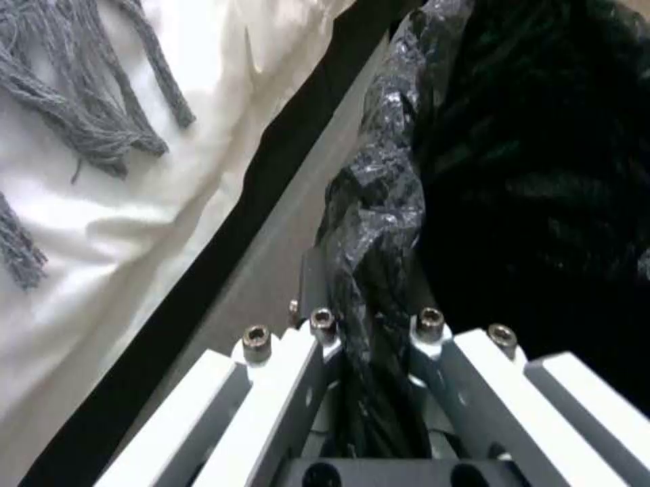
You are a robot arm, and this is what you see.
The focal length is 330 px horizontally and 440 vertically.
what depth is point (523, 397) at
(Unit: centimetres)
around 6.4 cm
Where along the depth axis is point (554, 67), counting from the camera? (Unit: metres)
around 0.164 m
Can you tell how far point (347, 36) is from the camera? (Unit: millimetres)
around 654 mm
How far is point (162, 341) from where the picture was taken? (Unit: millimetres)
around 329 mm
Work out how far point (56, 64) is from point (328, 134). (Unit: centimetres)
around 44.1 cm
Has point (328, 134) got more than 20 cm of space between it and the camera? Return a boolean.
true
